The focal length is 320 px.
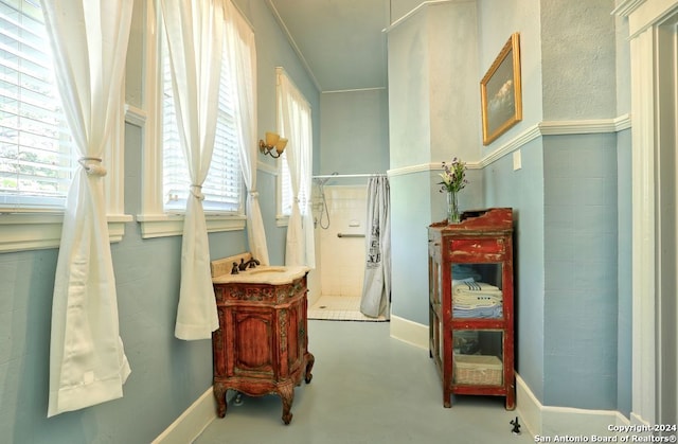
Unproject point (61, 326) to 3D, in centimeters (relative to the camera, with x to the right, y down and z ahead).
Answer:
(-90, 34, 105)

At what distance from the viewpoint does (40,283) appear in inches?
41.4

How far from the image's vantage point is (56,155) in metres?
1.15

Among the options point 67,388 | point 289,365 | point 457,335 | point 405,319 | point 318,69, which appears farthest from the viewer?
point 318,69

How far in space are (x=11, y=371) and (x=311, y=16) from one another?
338 cm

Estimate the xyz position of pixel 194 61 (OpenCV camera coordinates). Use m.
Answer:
(-0.75, -0.83, 1.67)

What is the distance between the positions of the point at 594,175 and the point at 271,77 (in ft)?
8.67

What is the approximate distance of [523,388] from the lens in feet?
6.22

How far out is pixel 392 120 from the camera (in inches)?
130

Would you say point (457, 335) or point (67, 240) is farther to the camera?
point (457, 335)

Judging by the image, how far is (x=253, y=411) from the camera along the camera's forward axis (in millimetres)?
1993

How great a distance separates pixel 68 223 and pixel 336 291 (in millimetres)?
4076

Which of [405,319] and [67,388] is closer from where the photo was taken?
[67,388]

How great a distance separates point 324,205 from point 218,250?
9.44 feet

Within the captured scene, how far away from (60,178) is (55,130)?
168mm

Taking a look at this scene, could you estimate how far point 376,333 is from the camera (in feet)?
11.1

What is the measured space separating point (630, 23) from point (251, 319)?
2.34 metres

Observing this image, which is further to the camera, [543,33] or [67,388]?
[543,33]

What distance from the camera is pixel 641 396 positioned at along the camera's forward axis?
141 cm

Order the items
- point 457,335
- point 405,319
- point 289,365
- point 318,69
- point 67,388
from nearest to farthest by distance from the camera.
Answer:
point 67,388, point 289,365, point 457,335, point 405,319, point 318,69

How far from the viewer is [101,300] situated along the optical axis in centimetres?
113

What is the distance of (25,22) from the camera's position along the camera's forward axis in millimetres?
1054

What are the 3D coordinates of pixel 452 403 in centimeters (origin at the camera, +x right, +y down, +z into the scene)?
(73, 116, 208)
